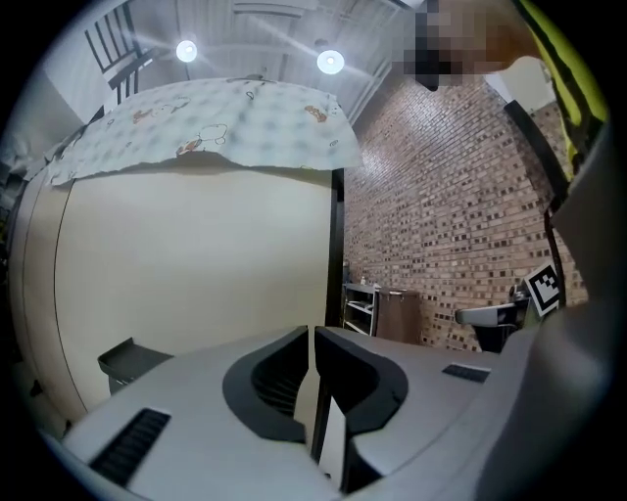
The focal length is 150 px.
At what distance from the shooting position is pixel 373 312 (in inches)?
62.31

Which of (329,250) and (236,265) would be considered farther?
(329,250)

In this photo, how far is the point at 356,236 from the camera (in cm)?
313.4

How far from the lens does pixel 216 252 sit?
22.7 centimetres

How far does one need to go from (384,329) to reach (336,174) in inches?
66.47

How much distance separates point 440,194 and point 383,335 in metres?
1.76

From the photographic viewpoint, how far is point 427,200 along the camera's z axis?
153.9cm

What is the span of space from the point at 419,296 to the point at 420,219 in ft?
3.18

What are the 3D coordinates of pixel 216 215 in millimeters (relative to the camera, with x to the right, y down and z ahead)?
(-178, -63, 235)

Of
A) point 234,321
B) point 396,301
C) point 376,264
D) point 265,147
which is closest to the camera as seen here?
point 234,321

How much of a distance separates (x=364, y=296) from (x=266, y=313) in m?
2.27

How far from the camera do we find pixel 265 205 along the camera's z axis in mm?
264

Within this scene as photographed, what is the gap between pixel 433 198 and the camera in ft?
4.79

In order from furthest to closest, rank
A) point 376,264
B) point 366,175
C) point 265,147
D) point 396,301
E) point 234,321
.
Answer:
1. point 366,175
2. point 376,264
3. point 396,301
4. point 265,147
5. point 234,321

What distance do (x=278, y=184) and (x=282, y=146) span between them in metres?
0.09

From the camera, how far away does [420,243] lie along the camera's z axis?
1.62m

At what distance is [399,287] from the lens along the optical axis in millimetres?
1866

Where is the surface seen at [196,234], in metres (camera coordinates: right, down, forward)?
(-0.209, -0.029, 0.220)

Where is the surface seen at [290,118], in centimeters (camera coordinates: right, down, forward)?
(-6.1, -33.3, 29.8)

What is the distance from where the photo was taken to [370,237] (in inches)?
104.02

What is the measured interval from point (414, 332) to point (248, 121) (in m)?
2.14

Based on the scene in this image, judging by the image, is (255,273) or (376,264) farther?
(376,264)

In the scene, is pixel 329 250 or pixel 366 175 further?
pixel 366 175
